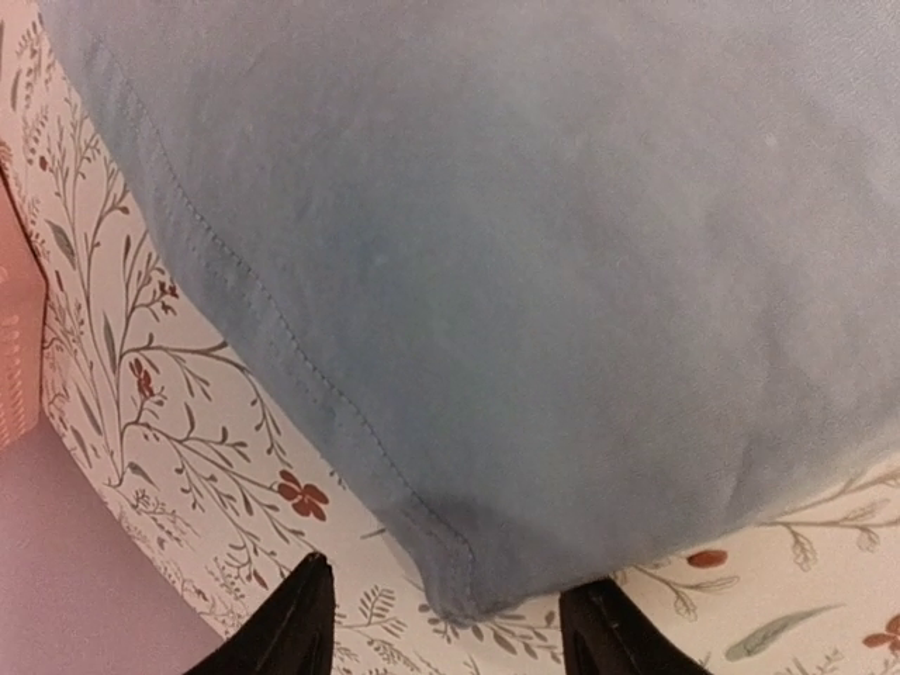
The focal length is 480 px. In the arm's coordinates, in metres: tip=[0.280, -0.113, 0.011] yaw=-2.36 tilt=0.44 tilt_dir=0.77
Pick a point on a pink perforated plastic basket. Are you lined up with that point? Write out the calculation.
Pink perforated plastic basket: at (30, 319)
Where the gripper would land: (462, 549)
Gap right in the picture ≈ -0.214 m
Gap up in the picture ≈ 0.023 m
Picture right, in the arm's axes = (cos(yaw), sin(yaw)) = (cos(-2.36), sin(-2.36)) = (-0.710, -0.704)
Picture up, in the arm's axes = (-sin(yaw), cos(yaw)) = (0.704, -0.710)
Move = gap right × picture right + gap up × picture up = -0.214 × (-0.710, -0.704) + 0.023 × (0.704, -0.710) = (0.168, 0.134) m
Goal = tip + move = (0.280, -0.113) + (0.168, 0.134) = (0.448, 0.021) m
Distance to move = √(0.168² + 0.134²) = 0.215 m
Lined up (within 0.02 m)? 0.215 ≥ 0.02, so no
